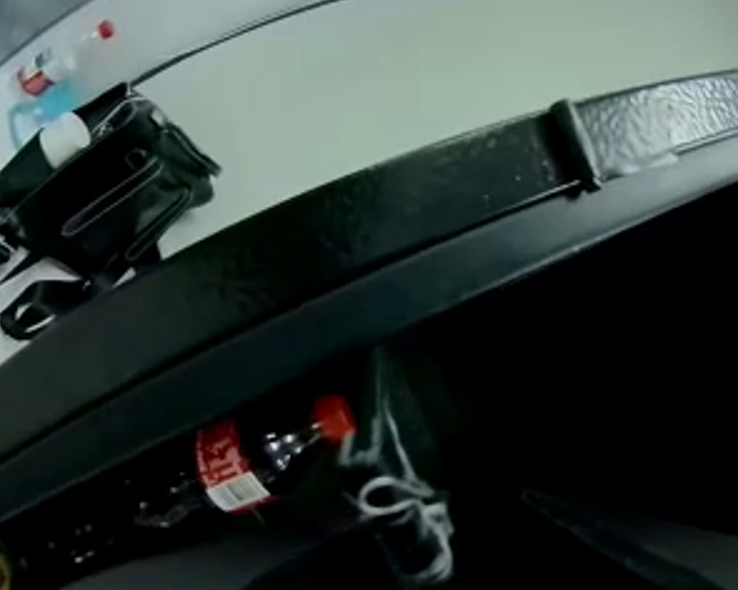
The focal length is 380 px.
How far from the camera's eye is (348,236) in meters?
0.08

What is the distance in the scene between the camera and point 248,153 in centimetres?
76.6

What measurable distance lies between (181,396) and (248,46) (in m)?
0.92

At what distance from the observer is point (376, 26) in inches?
29.73

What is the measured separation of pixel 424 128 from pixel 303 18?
38.3cm

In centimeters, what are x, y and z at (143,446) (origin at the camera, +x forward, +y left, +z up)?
(8.0, 5.2, -3.3)

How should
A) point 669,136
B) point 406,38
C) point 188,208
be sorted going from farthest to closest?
point 406,38 → point 188,208 → point 669,136

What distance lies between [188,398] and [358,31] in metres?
0.91

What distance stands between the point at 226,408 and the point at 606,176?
10.4cm

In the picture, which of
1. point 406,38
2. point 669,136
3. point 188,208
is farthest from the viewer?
point 406,38

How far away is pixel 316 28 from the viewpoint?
2.501 feet

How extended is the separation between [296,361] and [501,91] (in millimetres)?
858

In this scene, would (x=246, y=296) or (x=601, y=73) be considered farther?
(x=601, y=73)

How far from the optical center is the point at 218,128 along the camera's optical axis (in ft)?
2.52

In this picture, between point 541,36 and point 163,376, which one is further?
point 541,36

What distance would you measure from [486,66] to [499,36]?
0.311 ft

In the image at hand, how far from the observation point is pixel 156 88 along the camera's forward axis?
30.63 inches

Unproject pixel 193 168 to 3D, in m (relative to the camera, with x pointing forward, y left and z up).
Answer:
(0.613, 0.294, 0.206)

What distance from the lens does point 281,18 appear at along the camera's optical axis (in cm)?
76.6

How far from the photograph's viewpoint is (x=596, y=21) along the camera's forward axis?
2.389ft

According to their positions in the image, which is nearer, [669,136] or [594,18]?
[669,136]

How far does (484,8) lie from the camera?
74.2cm

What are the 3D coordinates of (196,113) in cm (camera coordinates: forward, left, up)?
(77.3, 38.1, 38.2)
